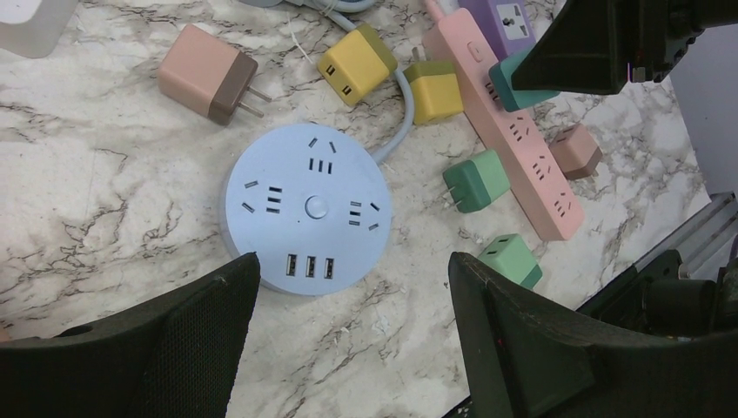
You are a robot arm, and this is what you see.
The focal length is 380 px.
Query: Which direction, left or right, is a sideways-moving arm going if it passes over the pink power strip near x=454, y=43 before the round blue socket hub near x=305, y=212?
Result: Left.
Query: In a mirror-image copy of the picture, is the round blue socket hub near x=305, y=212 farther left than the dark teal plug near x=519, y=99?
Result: No.
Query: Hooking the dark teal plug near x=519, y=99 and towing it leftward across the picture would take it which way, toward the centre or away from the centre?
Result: Toward the centre.
